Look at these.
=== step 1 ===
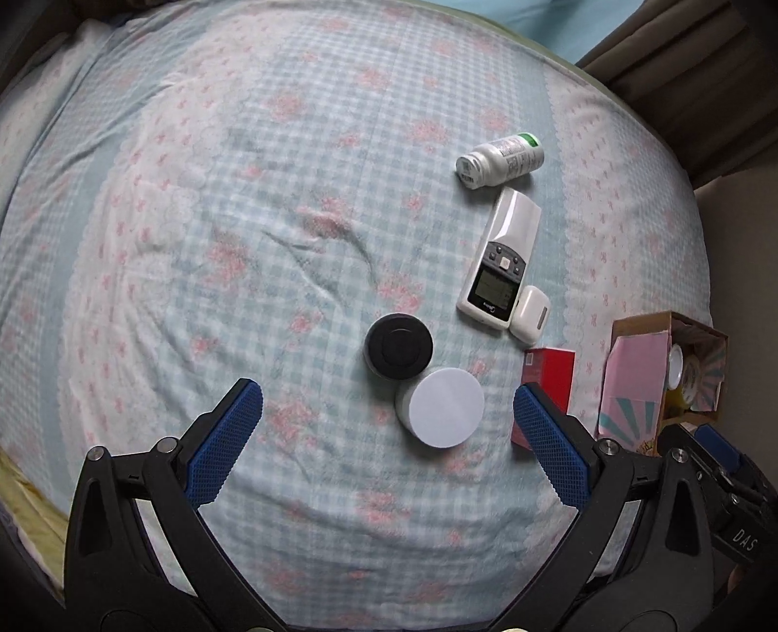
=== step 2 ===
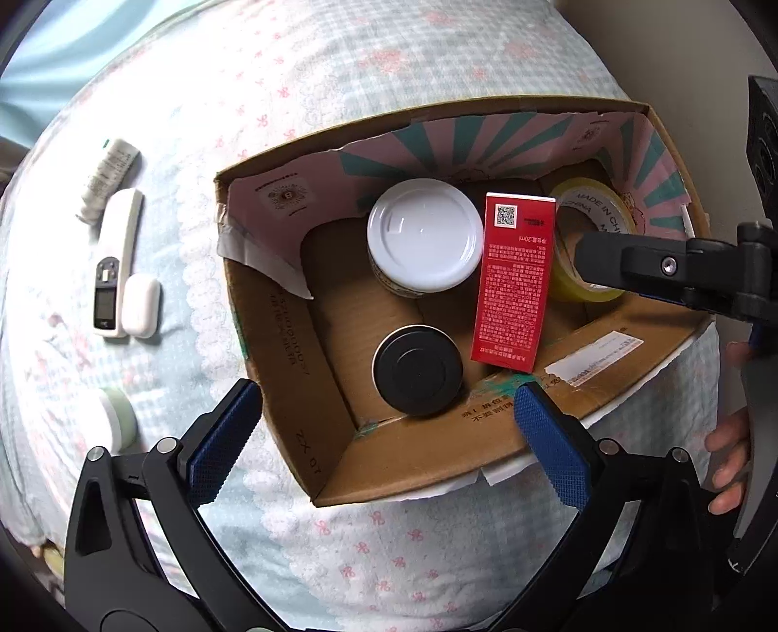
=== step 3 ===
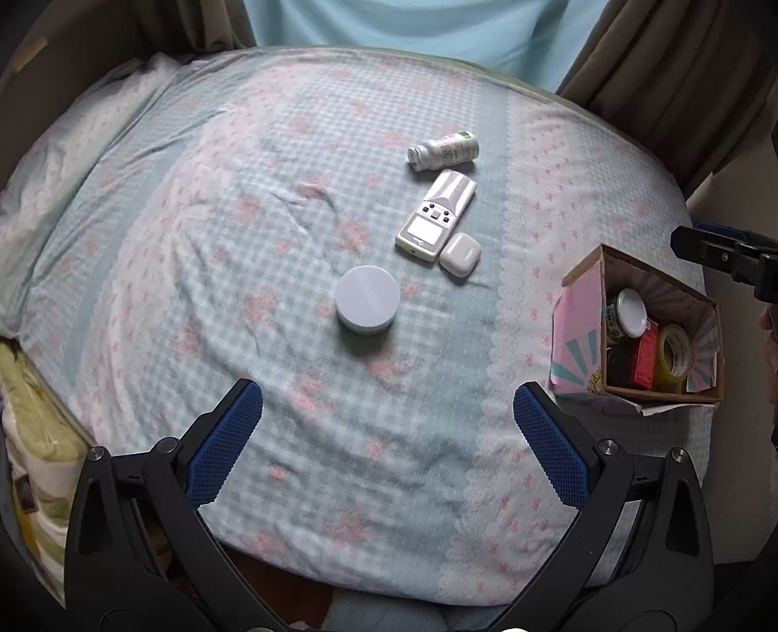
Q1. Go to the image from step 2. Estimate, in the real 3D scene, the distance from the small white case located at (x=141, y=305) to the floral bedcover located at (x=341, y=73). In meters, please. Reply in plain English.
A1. Between the small white case located at (x=141, y=305) and the floral bedcover located at (x=341, y=73), the distance is 0.292 metres.

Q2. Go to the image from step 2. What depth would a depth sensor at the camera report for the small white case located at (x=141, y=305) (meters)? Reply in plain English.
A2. The depth of the small white case located at (x=141, y=305) is 0.203 metres.

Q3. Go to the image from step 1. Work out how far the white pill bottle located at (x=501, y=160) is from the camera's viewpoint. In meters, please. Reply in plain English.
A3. Seen from the camera, the white pill bottle located at (x=501, y=160) lies at a depth of 0.276 metres.

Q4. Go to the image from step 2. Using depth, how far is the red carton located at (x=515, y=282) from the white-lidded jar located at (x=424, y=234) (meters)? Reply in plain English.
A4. The direct distance between the red carton located at (x=515, y=282) and the white-lidded jar located at (x=424, y=234) works out to 0.059 metres.

